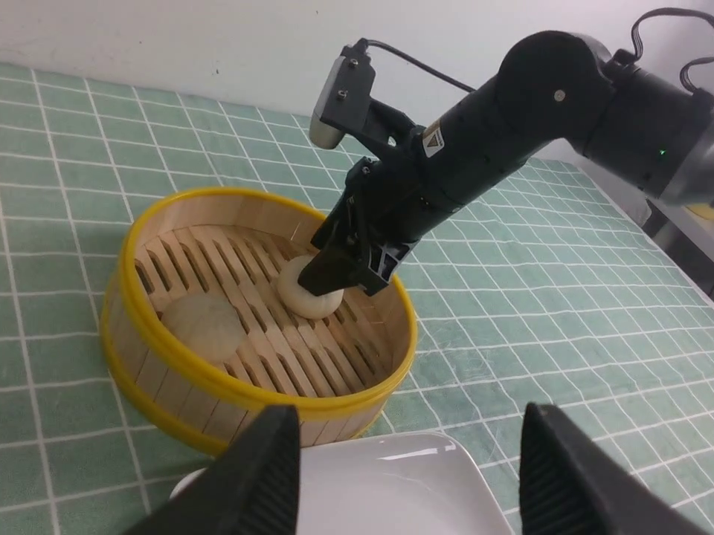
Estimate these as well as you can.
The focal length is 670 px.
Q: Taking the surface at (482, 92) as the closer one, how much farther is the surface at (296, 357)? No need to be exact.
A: 7 centimeters
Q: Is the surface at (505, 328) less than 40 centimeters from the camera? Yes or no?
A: No
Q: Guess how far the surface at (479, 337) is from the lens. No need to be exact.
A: 66 centimeters
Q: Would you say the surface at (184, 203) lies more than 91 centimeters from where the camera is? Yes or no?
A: No
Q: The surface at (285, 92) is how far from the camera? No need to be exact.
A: 81 centimeters
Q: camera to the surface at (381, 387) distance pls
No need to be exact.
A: 44 centimeters
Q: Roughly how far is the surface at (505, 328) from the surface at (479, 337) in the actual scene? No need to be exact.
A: 5 centimeters
